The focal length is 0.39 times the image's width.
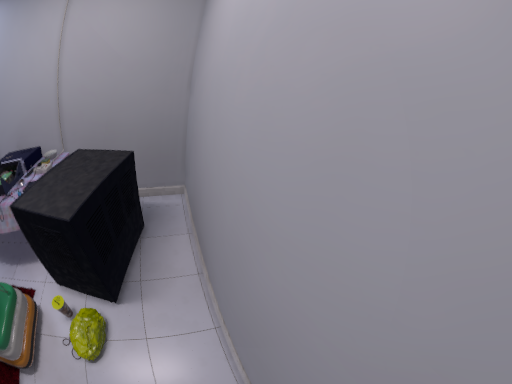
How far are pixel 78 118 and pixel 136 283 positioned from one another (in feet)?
4.747

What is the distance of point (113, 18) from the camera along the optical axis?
2.721ft

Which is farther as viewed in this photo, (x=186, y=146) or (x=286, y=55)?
(x=186, y=146)

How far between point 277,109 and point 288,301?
0.354 m

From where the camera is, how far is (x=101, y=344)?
58.9 cm

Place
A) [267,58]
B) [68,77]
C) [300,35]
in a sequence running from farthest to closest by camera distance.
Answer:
1. [68,77]
2. [267,58]
3. [300,35]

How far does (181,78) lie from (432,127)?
1741 mm

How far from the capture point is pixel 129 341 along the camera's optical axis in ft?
2.302

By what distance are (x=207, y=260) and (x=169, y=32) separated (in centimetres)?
173.2

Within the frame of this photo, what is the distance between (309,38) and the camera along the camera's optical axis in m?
0.227

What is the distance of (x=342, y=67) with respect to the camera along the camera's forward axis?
0.189 m

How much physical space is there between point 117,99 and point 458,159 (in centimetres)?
189.3

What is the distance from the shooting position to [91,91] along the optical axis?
3.567ft

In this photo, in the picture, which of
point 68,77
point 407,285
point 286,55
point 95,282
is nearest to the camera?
point 407,285

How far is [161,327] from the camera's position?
84.3 centimetres

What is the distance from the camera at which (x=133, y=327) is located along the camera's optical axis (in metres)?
0.782

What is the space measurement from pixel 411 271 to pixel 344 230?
95mm

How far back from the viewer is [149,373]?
59.0 centimetres

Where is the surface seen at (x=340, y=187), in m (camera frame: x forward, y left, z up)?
(0.220, -0.100, 0.005)

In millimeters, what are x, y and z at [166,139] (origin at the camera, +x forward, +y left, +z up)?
(1630, 812, 476)

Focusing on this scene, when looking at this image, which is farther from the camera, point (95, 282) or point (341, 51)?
point (95, 282)

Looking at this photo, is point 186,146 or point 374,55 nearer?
point 374,55

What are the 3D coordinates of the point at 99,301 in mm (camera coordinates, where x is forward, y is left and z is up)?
(823, 971, -680)
